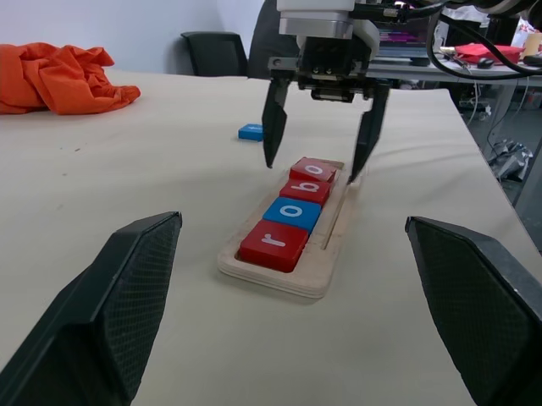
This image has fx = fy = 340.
Need depth of point (445,246) from the camera.
Answer:
8.1 cm
Point (117,291) closer than the blue block located at (250,130)? True or false?
Answer:
true
For this image, determine the depth of point (195,51).
Answer:
94.5 cm
how far away is point (273,273) from the camera in this shot
Answer:
16.4 cm
Identify the one closer to the camera: point (359,196) or point (69,293).
Answer:
point (69,293)
In this picture, how far from the camera is point (120,370)?
Answer:
6.2 cm
Any idea how far point (120,370) is from point (69,293)?
Answer:
1.7 cm
